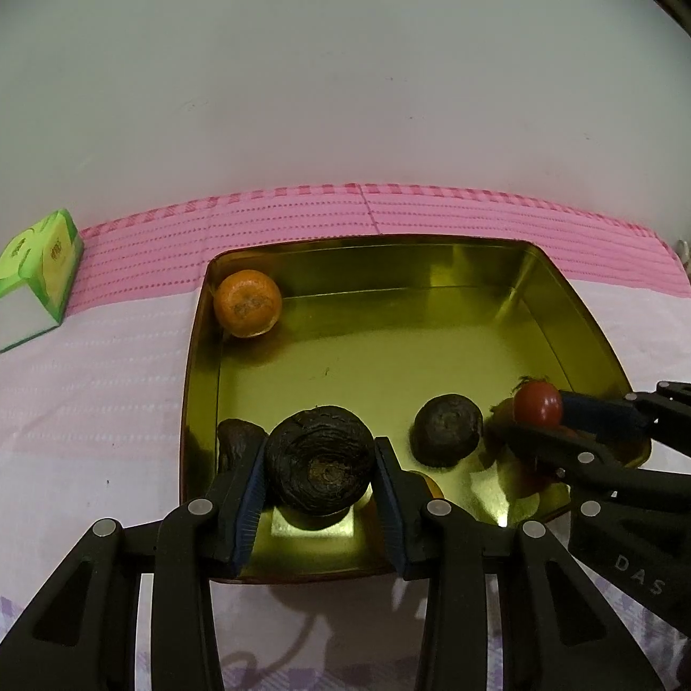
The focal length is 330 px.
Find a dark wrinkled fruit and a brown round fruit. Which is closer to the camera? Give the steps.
Dark wrinkled fruit: pixel (320, 454), depth ≈ 10.5 cm
Brown round fruit: pixel (246, 301), depth ≈ 18.8 cm
Comparison: 10.5 < 18.8
Answer: dark wrinkled fruit
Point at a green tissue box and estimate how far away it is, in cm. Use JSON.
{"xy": [43, 281], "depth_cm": 20.4}
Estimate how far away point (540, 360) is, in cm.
19.7
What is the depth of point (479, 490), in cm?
15.1
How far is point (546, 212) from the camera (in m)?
0.320
